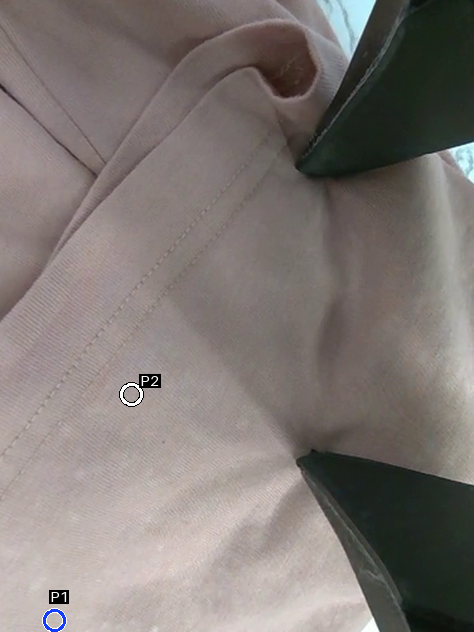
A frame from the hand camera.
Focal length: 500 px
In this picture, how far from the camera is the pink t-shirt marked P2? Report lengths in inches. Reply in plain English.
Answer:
The pink t-shirt marked P2 has a depth from the camera of 5.1 inches.
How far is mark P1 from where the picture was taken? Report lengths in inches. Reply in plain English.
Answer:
Looking through the camera, mark P1 is about 5.3 inches away.
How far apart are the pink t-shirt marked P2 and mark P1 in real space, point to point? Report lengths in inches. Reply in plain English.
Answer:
In the real scene, the pink t-shirt marked P2 and mark P1 are separated by 2.7 inches, point to point.
